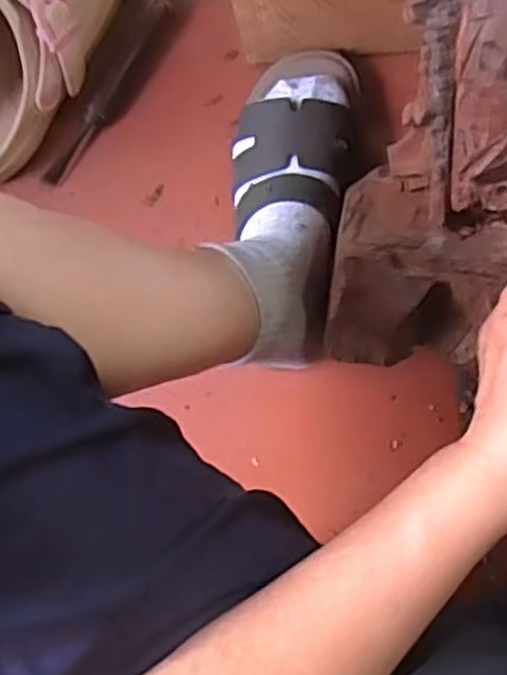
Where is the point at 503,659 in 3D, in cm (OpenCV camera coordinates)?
(9.8, 12.7, 29.9)

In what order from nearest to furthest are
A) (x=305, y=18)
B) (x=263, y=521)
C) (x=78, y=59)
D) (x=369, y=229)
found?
(x=263, y=521), (x=369, y=229), (x=305, y=18), (x=78, y=59)

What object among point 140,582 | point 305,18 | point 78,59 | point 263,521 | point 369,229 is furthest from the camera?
point 78,59

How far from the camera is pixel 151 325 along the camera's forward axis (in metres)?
0.372

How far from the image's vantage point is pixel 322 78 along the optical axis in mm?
548

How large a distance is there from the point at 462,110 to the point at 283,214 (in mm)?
145

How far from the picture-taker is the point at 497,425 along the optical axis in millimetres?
321

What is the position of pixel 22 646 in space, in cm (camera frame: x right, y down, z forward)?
(-8.2, 11.0, 27.4)

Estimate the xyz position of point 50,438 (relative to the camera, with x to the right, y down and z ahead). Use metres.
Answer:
(-0.074, 0.037, 0.279)

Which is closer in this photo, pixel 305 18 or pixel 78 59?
pixel 305 18

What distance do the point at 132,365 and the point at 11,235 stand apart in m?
0.094

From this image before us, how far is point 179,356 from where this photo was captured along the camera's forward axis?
0.400 m

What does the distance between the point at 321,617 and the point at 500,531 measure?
3.24 inches

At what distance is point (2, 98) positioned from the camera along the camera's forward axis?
0.616 m

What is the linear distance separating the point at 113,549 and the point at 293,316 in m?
0.234

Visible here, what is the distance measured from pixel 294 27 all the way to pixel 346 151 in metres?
0.094

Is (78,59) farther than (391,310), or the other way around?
(78,59)

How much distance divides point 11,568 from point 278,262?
26.3 centimetres

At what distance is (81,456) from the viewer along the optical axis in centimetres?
29.1

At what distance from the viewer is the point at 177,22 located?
0.608 metres

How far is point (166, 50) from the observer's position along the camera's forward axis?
2.001 feet

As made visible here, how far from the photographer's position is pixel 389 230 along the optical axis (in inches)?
17.73

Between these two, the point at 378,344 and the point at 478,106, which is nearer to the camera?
the point at 478,106
